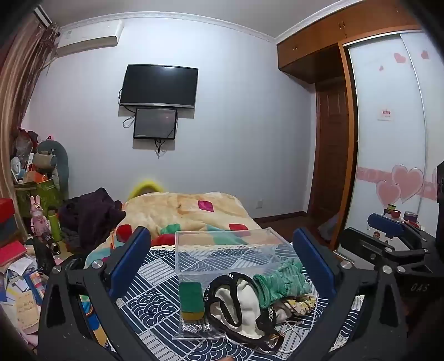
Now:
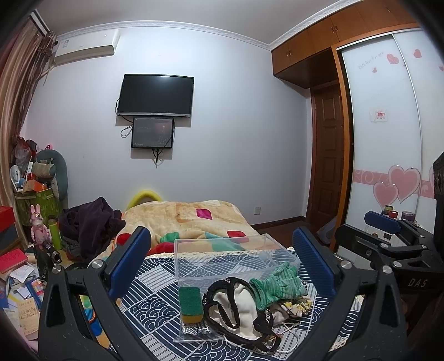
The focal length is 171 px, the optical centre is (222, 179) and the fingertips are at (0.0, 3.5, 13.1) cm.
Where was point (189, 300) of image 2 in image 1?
[189, 296]
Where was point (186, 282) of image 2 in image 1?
[187, 277]
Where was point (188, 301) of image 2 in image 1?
[189, 298]
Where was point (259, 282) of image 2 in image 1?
[263, 278]
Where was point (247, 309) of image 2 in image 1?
[250, 306]
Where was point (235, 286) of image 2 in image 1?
[238, 282]
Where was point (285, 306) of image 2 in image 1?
[289, 304]
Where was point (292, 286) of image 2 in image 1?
[296, 283]
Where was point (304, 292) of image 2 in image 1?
[308, 289]
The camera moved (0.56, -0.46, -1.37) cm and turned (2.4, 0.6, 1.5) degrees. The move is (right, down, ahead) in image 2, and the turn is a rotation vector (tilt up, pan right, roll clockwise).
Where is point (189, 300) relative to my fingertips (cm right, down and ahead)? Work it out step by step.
Match in image 1: (189, 296)
Lens distortion: too large to triangulate
Depth by eye ≈ 21.1 cm
Right of the camera ≈ -5.1 cm
Down from the camera ≈ 18.5 cm
From the fingertips = (right, down, depth) - fingertips = (-5.1, 18.5, 21.1) - (0.0, 3.5, 13.1) = (-5.1, 15.0, 8.0) cm
Between the fingers? no
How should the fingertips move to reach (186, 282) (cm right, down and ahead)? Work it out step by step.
Match in image 1: (187, 277)
Lens distortion: too large to triangulate
Depth by eye ≈ 24.8 cm
Right of the camera ≈ -6.1 cm
Down from the camera ≈ 17.5 cm
From the fingertips = (right, down, depth) - fingertips = (-6.1, 17.5, 24.8) - (0.0, 3.5, 13.1) = (-6.1, 14.0, 11.7) cm
Between the fingers? no
